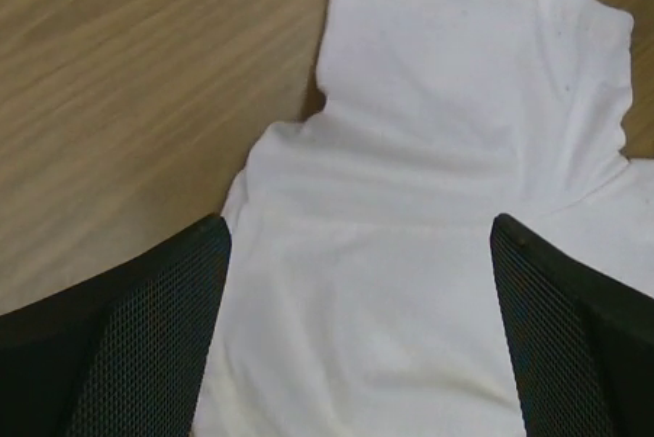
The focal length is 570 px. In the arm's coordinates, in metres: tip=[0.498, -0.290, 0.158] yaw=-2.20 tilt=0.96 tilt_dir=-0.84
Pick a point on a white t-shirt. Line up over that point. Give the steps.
White t-shirt: at (474, 82)
Spot straight below the gripper: (290, 206)
Gap right in the picture: about 0.100 m
Gap up in the picture: about 0.067 m
Picture right, in the arm's axes = (cos(yaw), sin(yaw)) = (cos(-2.20), sin(-2.20)) = (-0.589, -0.808)
Picture up, in the arm's axes = (-sin(yaw), cos(yaw)) = (0.808, -0.589)
Move = gap right * picture right + gap up * picture up = 0.100 * (-0.589, -0.808) + 0.067 * (0.808, -0.589) = (-0.005, -0.120) m
Goal = tip + move = (0.498, -0.290) + (-0.005, -0.120) = (0.493, -0.410) m
Distance to move = sqrt((-0.005)^2 + (-0.120)^2) = 0.120 m
Already lined up (within 0.02 m)? 0.120 >= 0.02, so no
